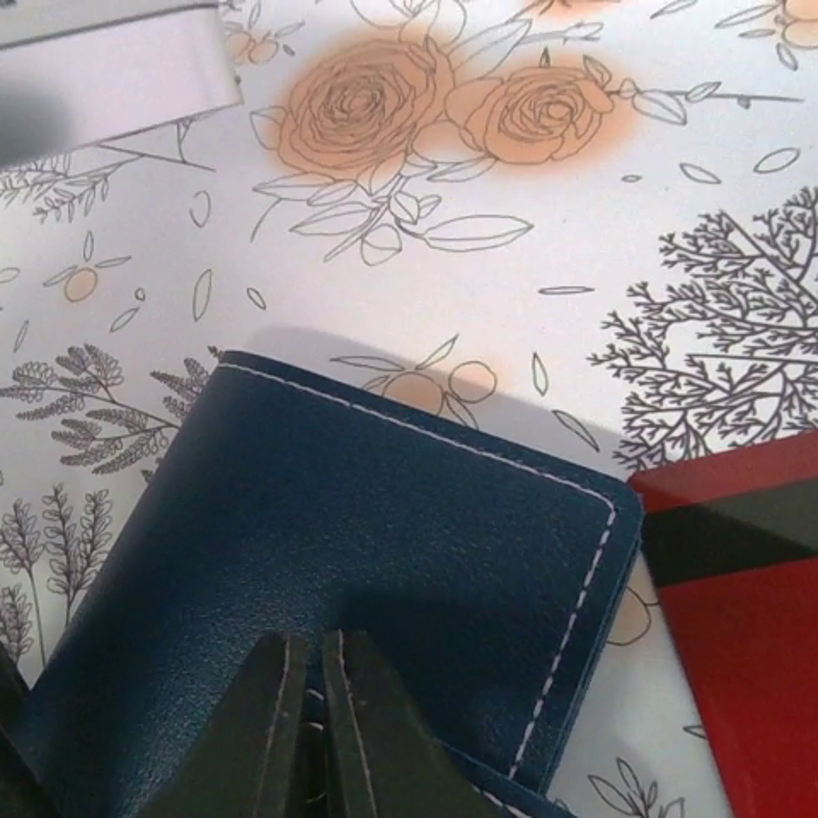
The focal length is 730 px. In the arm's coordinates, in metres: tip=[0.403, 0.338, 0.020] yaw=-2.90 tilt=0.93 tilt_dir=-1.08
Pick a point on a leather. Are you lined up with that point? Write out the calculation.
Leather: at (339, 512)
Where the gripper would land if it went straight down: (337, 679)
Offset right in the picture ≈ 0.001 m
Offset up in the picture ≈ 0.024 m
Picture right, in the arm's axes = (cos(yaw), sin(yaw)) = (cos(-2.90), sin(-2.90)) = (-0.971, -0.239)
Picture up, in the arm's axes = (-sin(yaw), cos(yaw)) = (0.239, -0.971)
Move = offset right × picture right + offset up × picture up = 0.001 × (-0.971, -0.239) + 0.024 × (0.239, -0.971) = (0.005, -0.024) m
New position = tip + move = (0.403, 0.338) + (0.005, -0.024) = (0.408, 0.314) m
Length of the move = √(0.005² + (-0.024)²) = 0.025 m
Lined up (within 0.02 m)? 0.025 ≥ 0.02, so no
